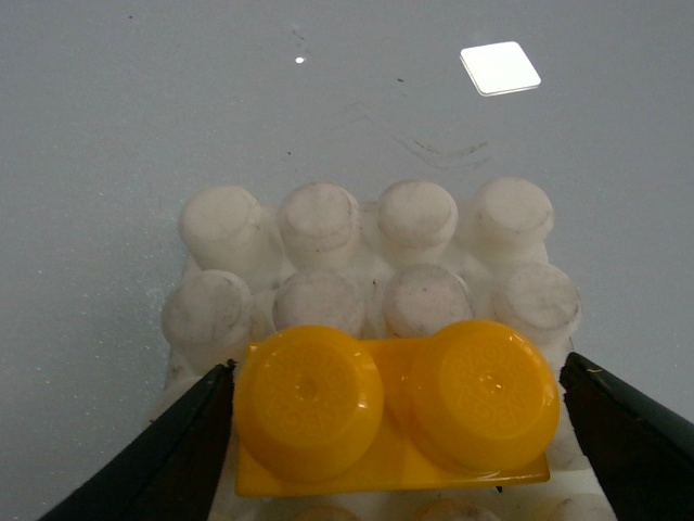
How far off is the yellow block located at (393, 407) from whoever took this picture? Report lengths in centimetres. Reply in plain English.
The yellow block located at (393, 407) lies at roughly 9 centimetres from the camera.
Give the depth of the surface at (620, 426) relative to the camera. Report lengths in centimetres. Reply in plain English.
From the viewpoint of this photo, the surface at (620, 426) is 8 centimetres away.
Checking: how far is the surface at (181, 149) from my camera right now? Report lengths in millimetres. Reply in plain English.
The camera is separated from the surface at (181, 149) by 190 millimetres.
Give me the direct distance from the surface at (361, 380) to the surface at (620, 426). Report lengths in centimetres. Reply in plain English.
The distance separating the surface at (361, 380) and the surface at (620, 426) is roughly 5 centimetres.
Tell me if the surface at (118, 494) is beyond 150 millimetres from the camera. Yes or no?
No.
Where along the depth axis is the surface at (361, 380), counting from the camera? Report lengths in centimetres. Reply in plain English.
From where the picture was taken, the surface at (361, 380) is about 8 centimetres away.
